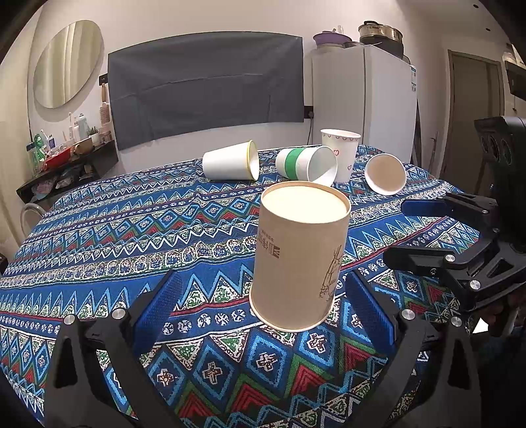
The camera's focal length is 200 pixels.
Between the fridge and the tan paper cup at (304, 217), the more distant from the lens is the fridge.
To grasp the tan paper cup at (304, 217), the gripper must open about 5.0 cm.
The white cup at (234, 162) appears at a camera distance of 32.4 cm.
